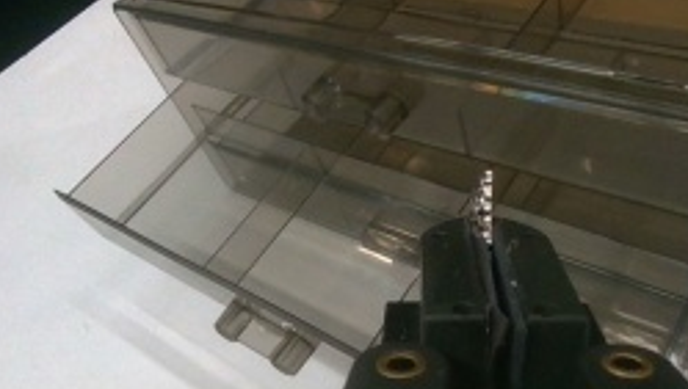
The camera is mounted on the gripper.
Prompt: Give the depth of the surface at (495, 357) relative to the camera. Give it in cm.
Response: 7.8 cm

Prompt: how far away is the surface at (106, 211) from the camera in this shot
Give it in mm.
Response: 251 mm

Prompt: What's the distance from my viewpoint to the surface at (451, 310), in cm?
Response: 7.7 cm

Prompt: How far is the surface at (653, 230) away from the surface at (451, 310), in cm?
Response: 10.0 cm

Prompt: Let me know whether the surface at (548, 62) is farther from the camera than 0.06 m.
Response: yes

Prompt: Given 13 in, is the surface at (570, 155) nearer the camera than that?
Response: yes

